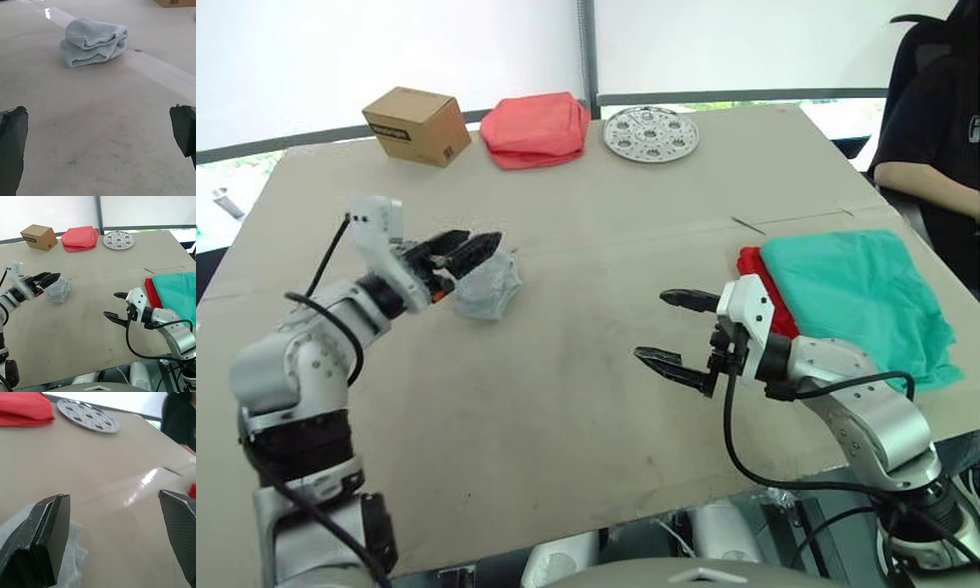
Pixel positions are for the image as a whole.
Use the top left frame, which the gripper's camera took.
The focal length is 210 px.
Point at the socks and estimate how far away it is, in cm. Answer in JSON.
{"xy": [95, 42], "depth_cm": 31.5}
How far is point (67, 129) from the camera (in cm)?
22.4
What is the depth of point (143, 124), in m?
0.23
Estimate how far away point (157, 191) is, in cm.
16.7
